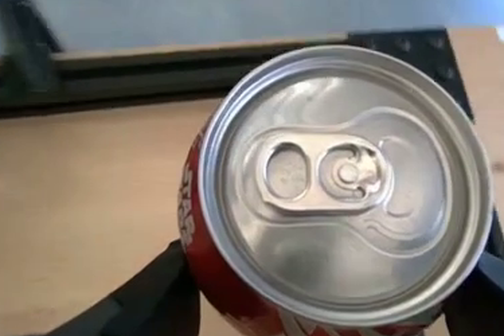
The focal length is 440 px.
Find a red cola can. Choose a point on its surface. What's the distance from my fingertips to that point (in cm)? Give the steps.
Where the fingertips would meet: at (324, 270), depth ≈ 10.9 cm
Red cola can: at (335, 190), depth ≈ 8.3 cm
Ahead = object depth − fingertip depth = 8.3 − 10.9 = -2.6 cm
Right of the fingertips ≈ 0.0 cm
Down from the fingertips ≈ -2.0 cm
Total distance = √(ahead² + right² + down²) = √((-2.6)² + 0.0² + (-2.0)²) = 3.3 cm
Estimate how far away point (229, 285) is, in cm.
8.1
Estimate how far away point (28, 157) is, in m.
0.22
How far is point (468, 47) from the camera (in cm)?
26.8
